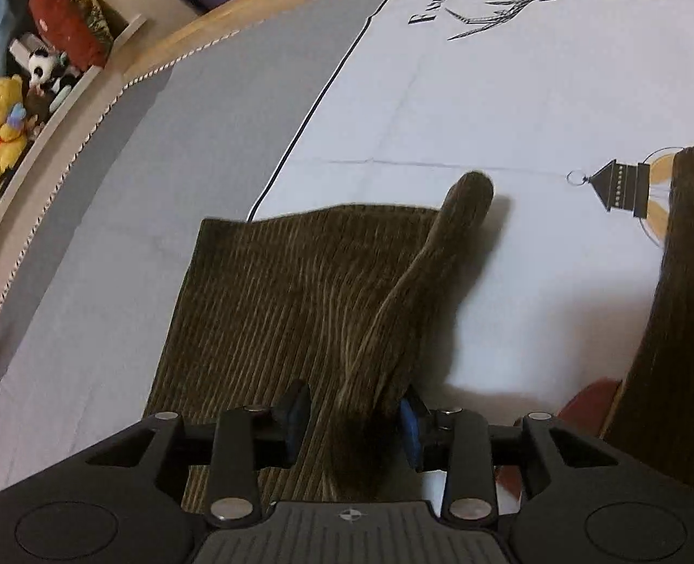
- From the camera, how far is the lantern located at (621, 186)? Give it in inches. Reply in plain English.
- The lantern located at (621, 186) lies at roughly 6.5 inches from the camera.
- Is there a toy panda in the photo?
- Yes, a black-and-white toy panda is in the upper left corner.
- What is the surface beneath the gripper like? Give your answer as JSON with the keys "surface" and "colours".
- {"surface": "flat fabric with printed drawings and a dark border line", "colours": ["white", "grey"]}
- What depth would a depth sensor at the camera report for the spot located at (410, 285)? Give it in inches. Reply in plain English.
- Seen from the camera, the spot located at (410, 285) lies at a depth of 6.1 inches.
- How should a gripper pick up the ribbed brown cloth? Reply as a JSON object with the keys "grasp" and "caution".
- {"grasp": "close the fingers on the raised fold and lift slowly", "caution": "avoid pinching the printed fabric underneath"}
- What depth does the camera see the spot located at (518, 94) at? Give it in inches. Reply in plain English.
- The spot located at (518, 94) is at a depth of 8.8 inches.
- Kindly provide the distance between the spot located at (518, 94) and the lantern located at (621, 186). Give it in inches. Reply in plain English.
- The spot located at (518, 94) and the lantern located at (621, 186) sit about 3.8 inches from each other.
